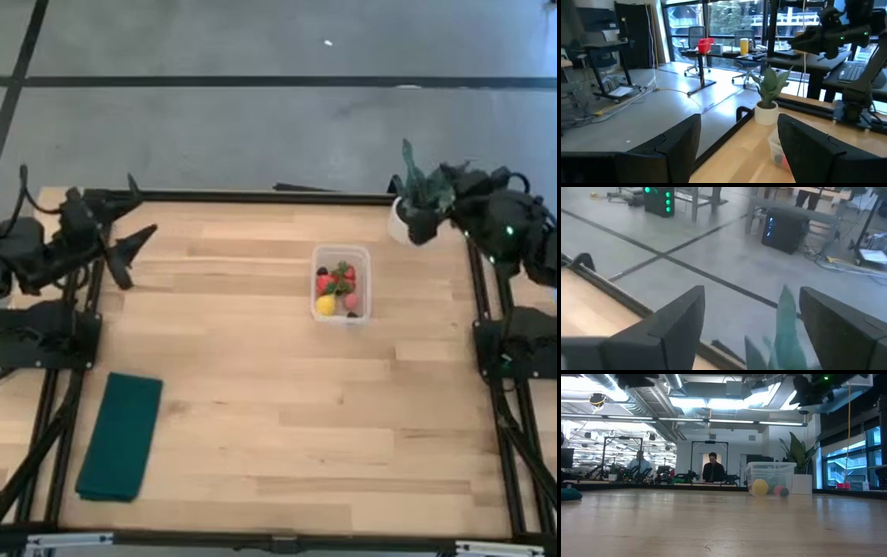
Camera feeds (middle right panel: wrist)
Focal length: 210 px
The side offset from the fingertips to the green leaf at (787,336) works out to 5.7 centimeters right.
Pointing the TCP at the green leaf at (787,336) means moving it in the image down.
The axial distance from the jaws to the green leaf at (787,336) is 11.0 centimeters.
